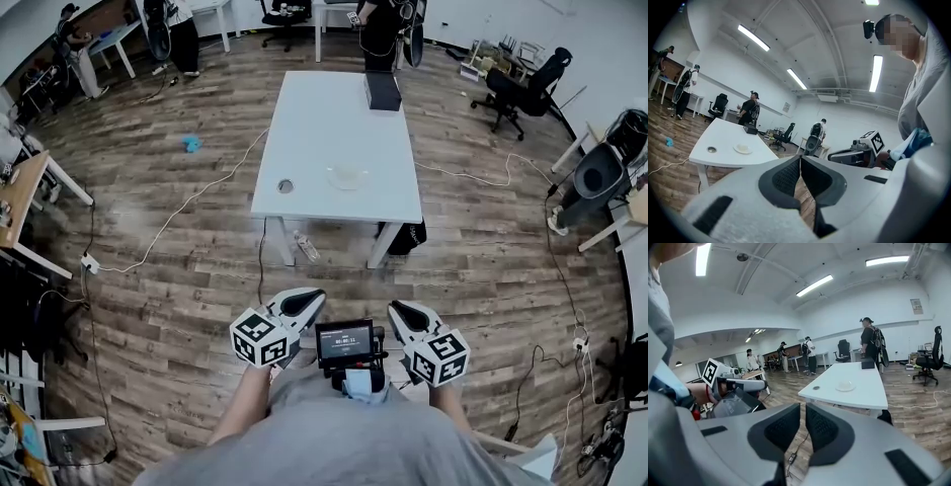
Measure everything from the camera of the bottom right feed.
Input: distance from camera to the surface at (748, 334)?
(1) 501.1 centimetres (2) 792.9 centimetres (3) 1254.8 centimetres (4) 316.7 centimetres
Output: (1)
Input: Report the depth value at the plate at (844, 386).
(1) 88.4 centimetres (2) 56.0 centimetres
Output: (2)
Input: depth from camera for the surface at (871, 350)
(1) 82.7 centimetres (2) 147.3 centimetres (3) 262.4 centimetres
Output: (2)
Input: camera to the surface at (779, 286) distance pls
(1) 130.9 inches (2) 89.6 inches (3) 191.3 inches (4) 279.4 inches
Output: (2)
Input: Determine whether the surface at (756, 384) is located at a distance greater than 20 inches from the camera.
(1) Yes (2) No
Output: (2)
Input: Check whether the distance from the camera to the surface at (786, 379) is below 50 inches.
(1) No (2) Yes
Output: (1)
